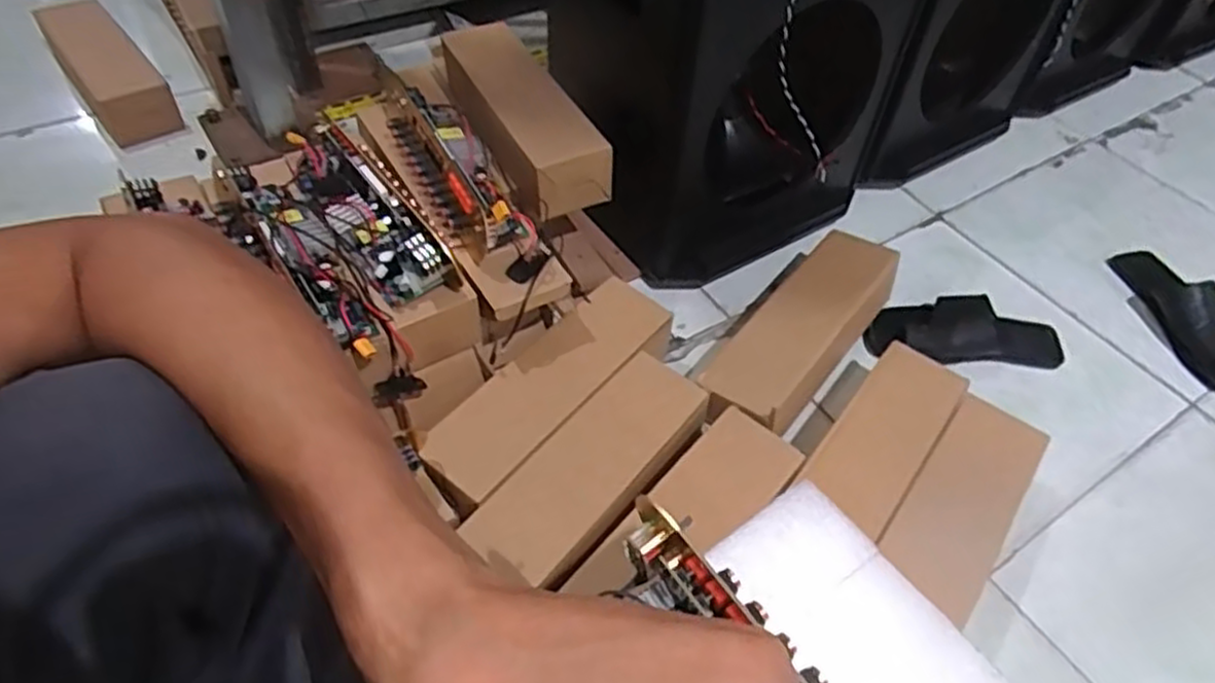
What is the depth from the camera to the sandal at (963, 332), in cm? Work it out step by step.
Edge pixels: (864, 330), (1059, 340)
Actual span across the line of sight ≈ 24.2 cm
Apparent span = √((1059 − 864)² + (340 − 330)²) = 195 px
Focal length ≈ 760 px
Depth = focal length × actual span ÷ apparent span = 760 × 24.2 ÷ 195 = 94.3 cm
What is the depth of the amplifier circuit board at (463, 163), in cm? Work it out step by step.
Edge pixels: (397, 74), (526, 277)
Actual span across the line of sight ≈ 27.2 cm
Apparent span = √((526 − 397)² + (277 − 74)²) = 241 px
Depth = focal length × actual span ÷ apparent span = 760 × 27.2 ÷ 241 = 85.8 cm
